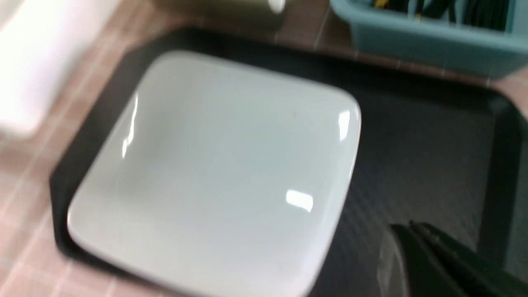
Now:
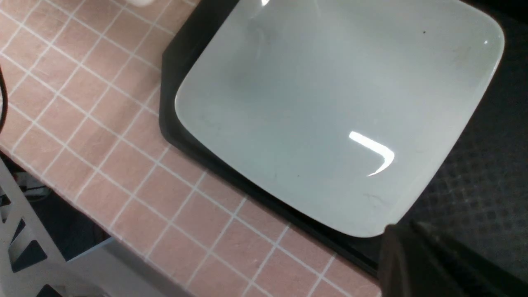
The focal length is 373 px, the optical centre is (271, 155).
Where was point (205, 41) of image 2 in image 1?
[90, 155]
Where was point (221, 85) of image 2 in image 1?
[115, 193]
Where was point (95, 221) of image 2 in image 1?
out of view
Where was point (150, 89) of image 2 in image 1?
[41, 214]
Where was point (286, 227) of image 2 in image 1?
out of view
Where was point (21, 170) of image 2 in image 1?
out of view
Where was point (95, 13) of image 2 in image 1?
out of view
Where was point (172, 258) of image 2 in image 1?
out of view
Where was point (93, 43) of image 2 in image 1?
out of view
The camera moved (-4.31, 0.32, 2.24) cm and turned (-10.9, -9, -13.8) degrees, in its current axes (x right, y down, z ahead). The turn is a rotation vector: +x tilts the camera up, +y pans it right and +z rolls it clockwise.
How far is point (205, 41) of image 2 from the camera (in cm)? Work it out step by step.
In image 1: (90, 155)
Lens distortion: small
Corrected for the turn = (90, 155) rotated by (10.9, 9, 13.8) degrees = (167, 51)
Disparity in x = 167 - 205 = -38 px
Pixels from centre = 167 - 271 = -104 px
Depth = (focal length · move right - pixels from centre · move ahead) / disparity = (373 · (-4.31) - (-104) · 2.24) / (-38) = (-1607.63 - (-232.96)) / (-38) = -1374.67 / (-38) = 36.2 cm
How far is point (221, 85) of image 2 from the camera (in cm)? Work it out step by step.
In image 1: (115, 193)
Lens distortion: small
Corrected for the turn = (115, 193) rotated by (10.9, 9, 13.8) degrees = (183, 92)
Disparity in x = 183 - 221 = -38 px
Pixels from centre = 183 - 271 = -88 px
Depth = (focal length · move right - pixels from centre · move ahead) / disparity = (373 · (-4.31) - (-88) · 2.24) / (-38) = (-1607.63 - (-197.12)) / (-38) = -1410.51 / (-38) = 37.1 cm
